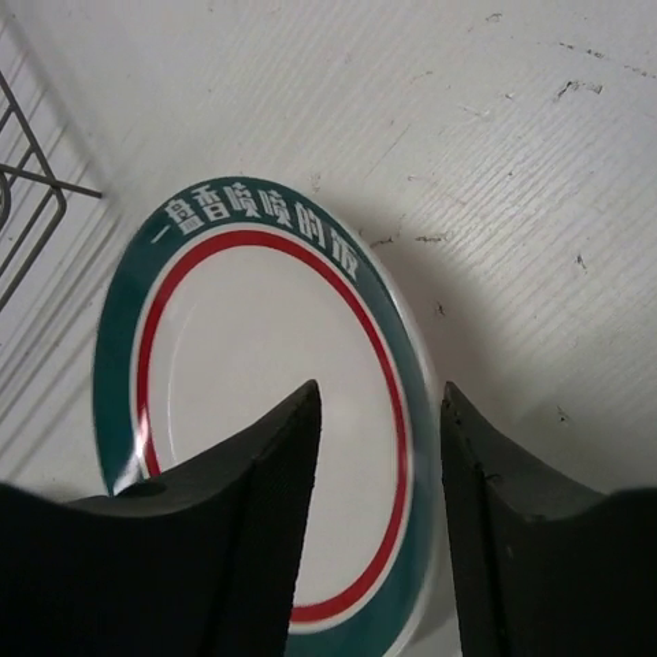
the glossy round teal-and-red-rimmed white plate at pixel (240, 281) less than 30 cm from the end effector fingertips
Yes
